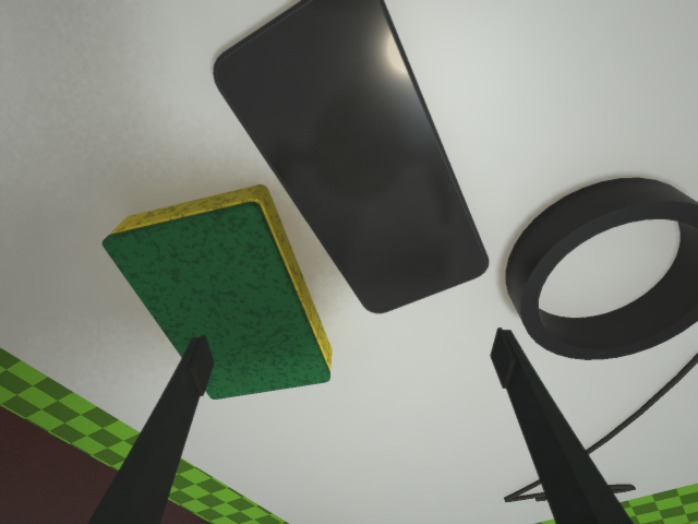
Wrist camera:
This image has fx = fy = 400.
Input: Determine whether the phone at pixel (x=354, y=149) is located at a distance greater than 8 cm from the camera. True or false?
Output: true
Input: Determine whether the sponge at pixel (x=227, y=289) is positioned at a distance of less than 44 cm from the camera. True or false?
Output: true
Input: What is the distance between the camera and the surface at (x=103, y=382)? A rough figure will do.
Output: roughly 27 cm
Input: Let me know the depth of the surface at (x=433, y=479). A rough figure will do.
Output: roughly 33 cm
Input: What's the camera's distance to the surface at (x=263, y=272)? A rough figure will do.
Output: roughly 18 cm
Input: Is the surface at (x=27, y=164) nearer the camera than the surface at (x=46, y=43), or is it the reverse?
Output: the surface at (x=46, y=43)
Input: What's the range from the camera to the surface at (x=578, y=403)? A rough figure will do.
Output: roughly 27 cm
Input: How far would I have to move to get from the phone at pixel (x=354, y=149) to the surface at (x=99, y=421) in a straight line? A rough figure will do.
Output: roughly 28 cm
